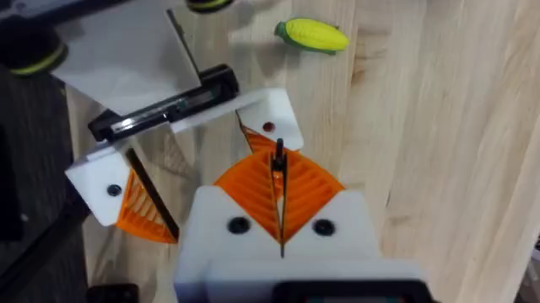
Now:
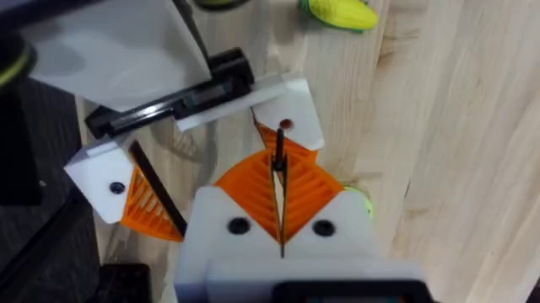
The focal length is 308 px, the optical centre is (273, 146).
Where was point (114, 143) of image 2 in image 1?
[112, 148]
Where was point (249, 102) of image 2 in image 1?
[234, 105]
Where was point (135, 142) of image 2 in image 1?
[131, 149]
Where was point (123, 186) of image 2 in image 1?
[120, 188]
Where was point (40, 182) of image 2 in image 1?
[22, 215]
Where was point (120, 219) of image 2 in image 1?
[116, 221]
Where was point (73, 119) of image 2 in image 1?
[60, 149]
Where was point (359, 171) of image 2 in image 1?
[341, 181]
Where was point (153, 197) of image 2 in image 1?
[147, 202]
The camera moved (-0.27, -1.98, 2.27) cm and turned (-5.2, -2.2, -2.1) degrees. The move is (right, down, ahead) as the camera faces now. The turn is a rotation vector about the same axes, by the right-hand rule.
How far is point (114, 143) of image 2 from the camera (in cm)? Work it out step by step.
Match in image 1: (112, 148)
Lens distortion: small
With the camera's turn undone = (112, 148) rotated by (5.2, 2.2, 2.1) degrees = (127, 115)
Shift in y = 115 - 143 = -28 px
Pixels from centre = 115 - 146 = -31 px
Depth = (focal length * move down - pixels from centre * move ahead) / shift = (308 * (-1.98) - (-31) * 2.27) / (-28) = (-609.84 - (-70.37)) / (-28) = -539.47 / (-28) = 19.3 cm
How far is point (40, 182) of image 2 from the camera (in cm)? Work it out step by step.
Match in image 1: (22, 215)
Lens distortion: small
With the camera's turn undone = (22, 215) rotated by (5.2, 2.2, 2.1) degrees = (43, 176)
Shift in y = 176 - 182 = -6 px, too small to triangulate
Depth by eye ≈ 131.2 cm
